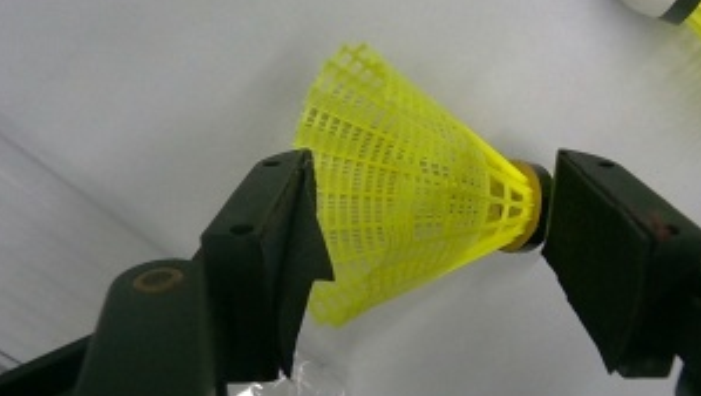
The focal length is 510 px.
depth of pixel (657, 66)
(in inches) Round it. The camera is 6 in from pixel (657, 66).
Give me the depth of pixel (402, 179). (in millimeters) The camera is 117 mm from pixel (402, 179).
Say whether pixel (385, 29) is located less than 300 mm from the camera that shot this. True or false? True
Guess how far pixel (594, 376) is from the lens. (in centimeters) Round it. Its depth is about 17 cm.
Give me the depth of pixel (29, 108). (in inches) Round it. Its depth is about 6 in.
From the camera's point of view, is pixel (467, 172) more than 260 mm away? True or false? False
